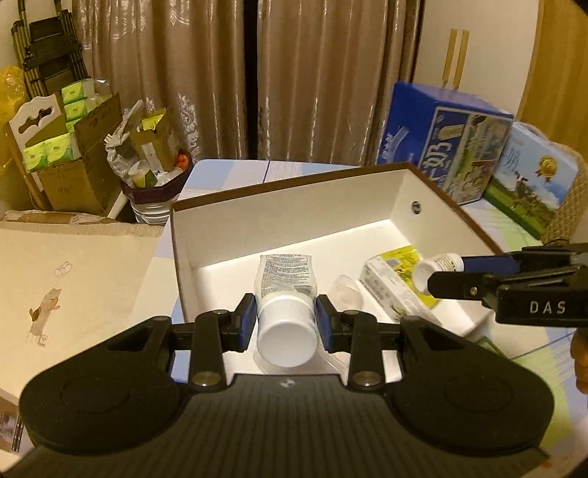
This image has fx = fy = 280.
<question>If the gripper fingers can only open to 1 centimeter, is the tube narrow enough to fit between them? Return a boolean.</question>
<answer>false</answer>
<question>The box seen at 294,206 is the goal; which way does the tube move relative to the camera: farther or closer?</question>
<answer>farther</answer>
<question>To place the box seen at 294,206 at the tube, would a person move it down or up in the picture?</question>
<answer>down</answer>
